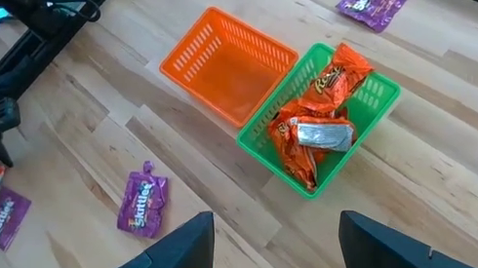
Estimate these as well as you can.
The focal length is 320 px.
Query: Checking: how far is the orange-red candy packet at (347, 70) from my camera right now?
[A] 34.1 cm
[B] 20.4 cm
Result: A
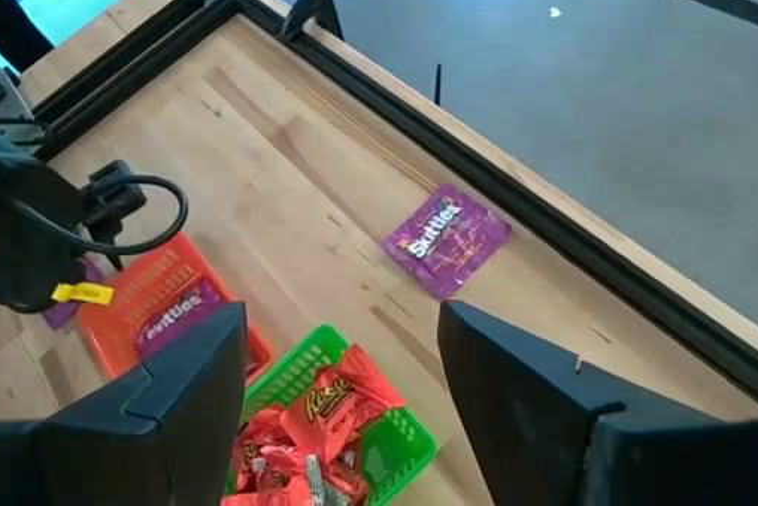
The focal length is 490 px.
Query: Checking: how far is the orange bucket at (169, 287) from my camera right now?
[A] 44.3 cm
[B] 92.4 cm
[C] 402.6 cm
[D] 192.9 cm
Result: A
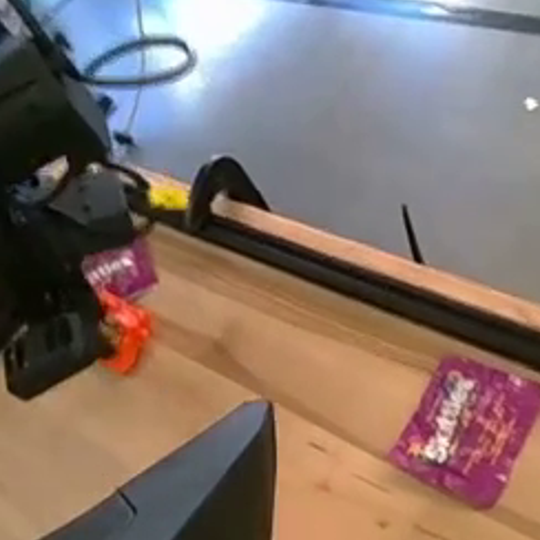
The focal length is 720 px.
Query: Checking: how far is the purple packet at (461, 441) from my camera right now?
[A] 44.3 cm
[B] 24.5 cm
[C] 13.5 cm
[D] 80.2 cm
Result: A
